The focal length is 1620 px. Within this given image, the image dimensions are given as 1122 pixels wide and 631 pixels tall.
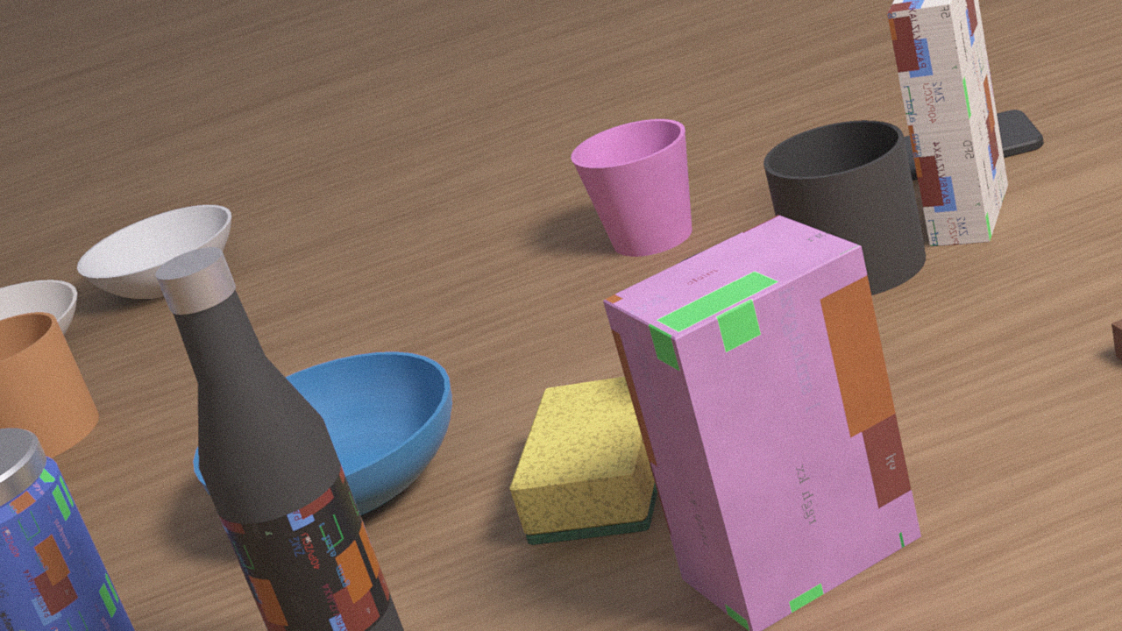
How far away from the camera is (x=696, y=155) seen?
130.8 cm

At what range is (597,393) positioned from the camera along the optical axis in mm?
909

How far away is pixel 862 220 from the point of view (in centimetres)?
98.8

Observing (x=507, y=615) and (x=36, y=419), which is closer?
(x=507, y=615)

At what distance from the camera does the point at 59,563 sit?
812mm

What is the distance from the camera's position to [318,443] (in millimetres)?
725

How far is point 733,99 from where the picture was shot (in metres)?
1.405

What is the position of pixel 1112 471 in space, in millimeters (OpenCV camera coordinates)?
(266, 76, 780)

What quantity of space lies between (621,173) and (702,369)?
448 mm

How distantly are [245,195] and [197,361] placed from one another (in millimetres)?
848

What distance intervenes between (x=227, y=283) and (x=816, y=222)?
1.395 feet

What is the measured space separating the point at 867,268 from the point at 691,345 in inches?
13.81

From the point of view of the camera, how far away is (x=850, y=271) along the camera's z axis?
709 millimetres

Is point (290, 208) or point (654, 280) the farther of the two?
point (290, 208)

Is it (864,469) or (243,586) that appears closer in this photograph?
(864,469)

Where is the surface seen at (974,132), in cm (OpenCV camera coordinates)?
(25.8, -11.4, 100.7)

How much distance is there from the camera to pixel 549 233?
1243mm
